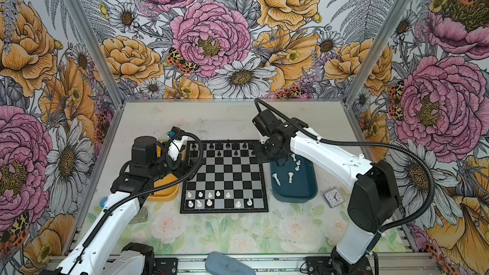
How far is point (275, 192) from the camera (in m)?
0.860
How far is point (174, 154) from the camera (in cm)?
72.0
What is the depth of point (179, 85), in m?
1.209
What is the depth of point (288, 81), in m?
1.193
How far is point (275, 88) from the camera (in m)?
1.227
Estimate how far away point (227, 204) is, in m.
0.874
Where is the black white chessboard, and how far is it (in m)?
(230, 179), 0.940 m
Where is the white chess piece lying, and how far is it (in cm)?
(274, 174), 95.3 cm
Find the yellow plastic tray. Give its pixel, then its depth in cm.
(168, 194), 85.5 cm
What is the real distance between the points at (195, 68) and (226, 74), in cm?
15.1
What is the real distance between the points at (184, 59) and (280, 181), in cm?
66.8
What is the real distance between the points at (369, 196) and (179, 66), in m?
0.914
